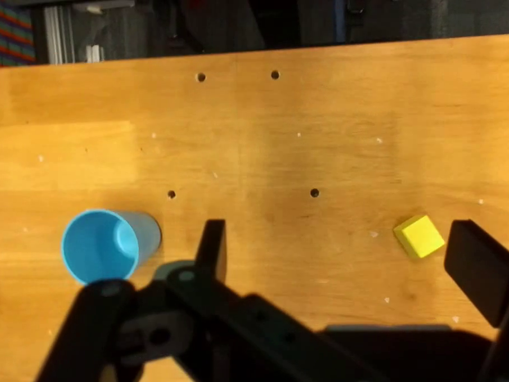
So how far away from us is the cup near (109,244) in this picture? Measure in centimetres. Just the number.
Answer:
48.9
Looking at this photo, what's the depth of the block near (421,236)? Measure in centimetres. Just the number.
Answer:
42.8
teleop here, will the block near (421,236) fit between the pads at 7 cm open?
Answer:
yes
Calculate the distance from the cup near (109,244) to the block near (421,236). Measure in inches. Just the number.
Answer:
13.9
